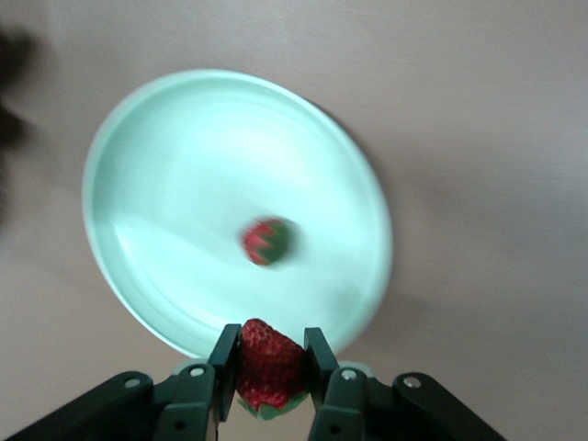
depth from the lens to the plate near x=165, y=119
Maybe 8.6 inches.

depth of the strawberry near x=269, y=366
Maybe 5.3 inches.

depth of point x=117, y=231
Maybe 9.8 inches.

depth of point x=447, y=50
Maybe 7.3 inches.

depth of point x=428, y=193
Maybe 8.3 inches.

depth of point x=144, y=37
Maybe 8.5 inches.

